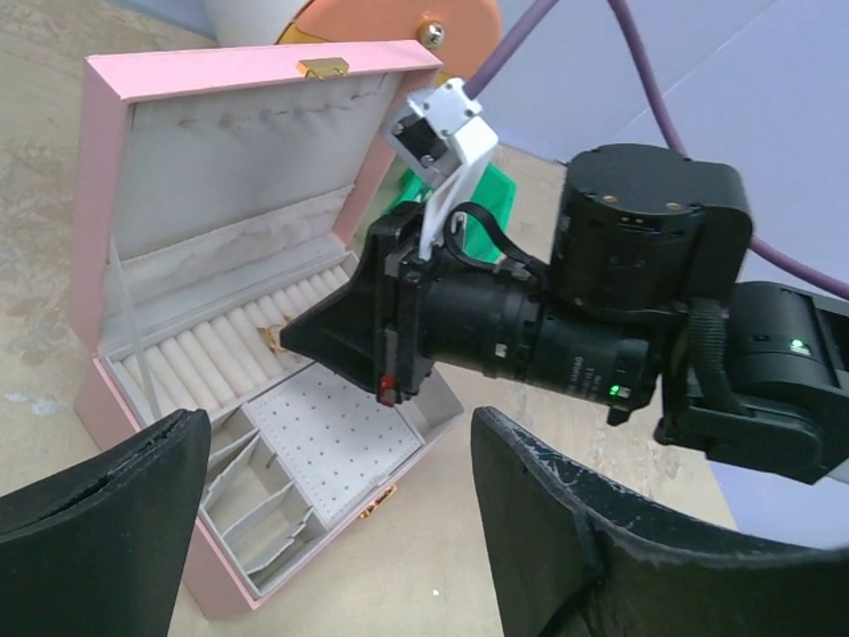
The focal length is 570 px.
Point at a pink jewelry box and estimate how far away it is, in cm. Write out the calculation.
Pixel: (236, 155)
Endpoints: (247, 48), (279, 587)
Apparent size = sqrt((279 - 247)^2 + (587 - 48)^2) = 540 px
Physical size: about 28.3 cm
Depth = focal length * physical size / apparent size = 570 * 28.3 / 540 = 29.9 cm
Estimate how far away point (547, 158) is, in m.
1.004
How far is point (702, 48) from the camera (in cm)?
85.7
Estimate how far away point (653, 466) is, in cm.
71.3
